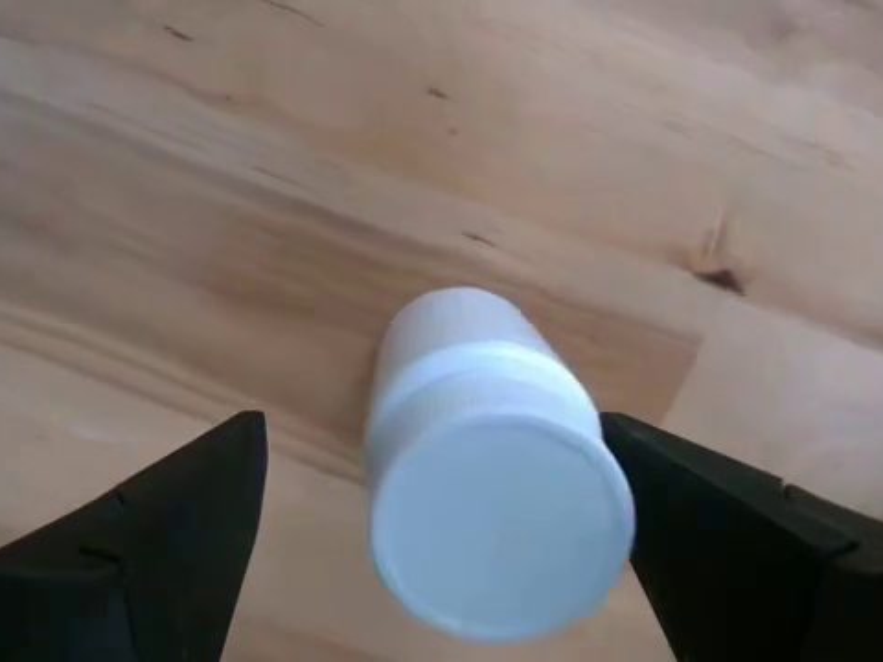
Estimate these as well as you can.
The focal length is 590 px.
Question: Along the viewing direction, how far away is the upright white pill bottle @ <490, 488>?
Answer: 7.1 cm

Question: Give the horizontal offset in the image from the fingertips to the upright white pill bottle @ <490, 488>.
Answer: 0.2 cm right

